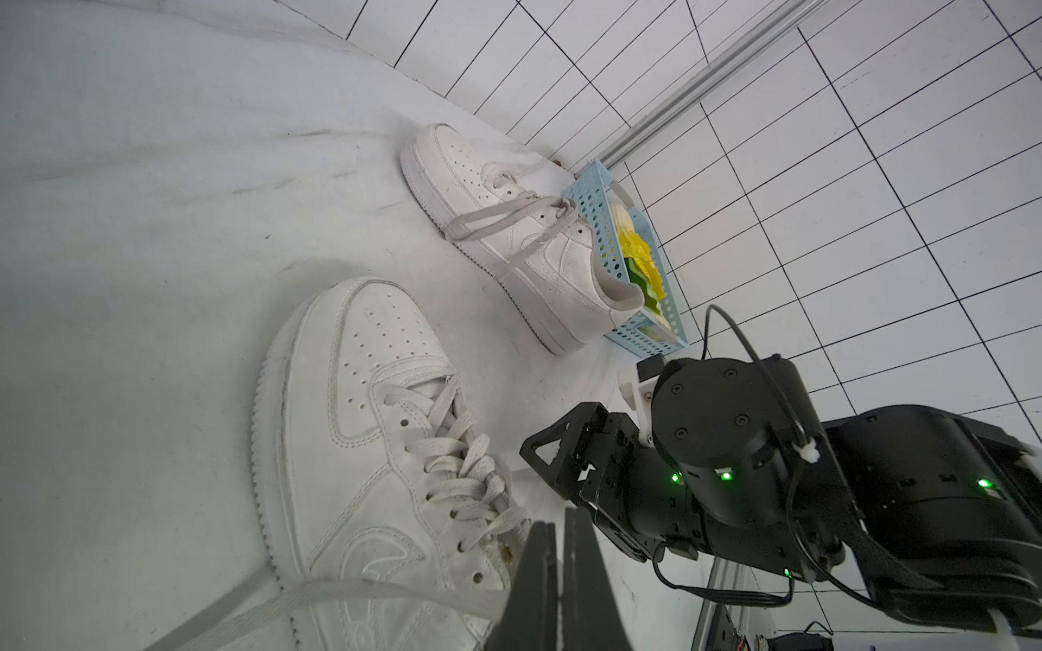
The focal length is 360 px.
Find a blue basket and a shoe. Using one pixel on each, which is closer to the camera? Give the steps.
Blue basket: pixel (638, 335), depth ~ 55.2 cm
Shoe: pixel (522, 234), depth ~ 35.3 cm
Depths: 35.3 < 55.2
Answer: shoe
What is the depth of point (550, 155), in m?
0.679
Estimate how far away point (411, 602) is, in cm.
13.8
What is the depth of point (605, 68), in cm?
54.4
